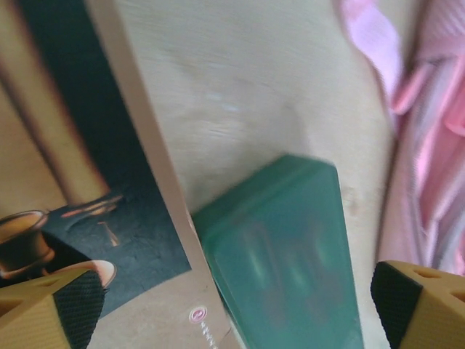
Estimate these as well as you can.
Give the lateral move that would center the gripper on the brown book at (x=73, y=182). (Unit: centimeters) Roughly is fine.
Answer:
left 5 cm
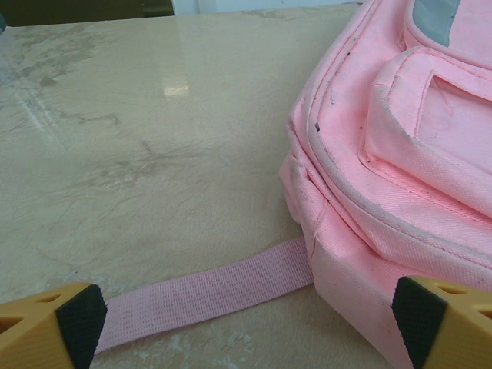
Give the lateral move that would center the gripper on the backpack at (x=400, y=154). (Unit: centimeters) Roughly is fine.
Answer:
right 6 cm
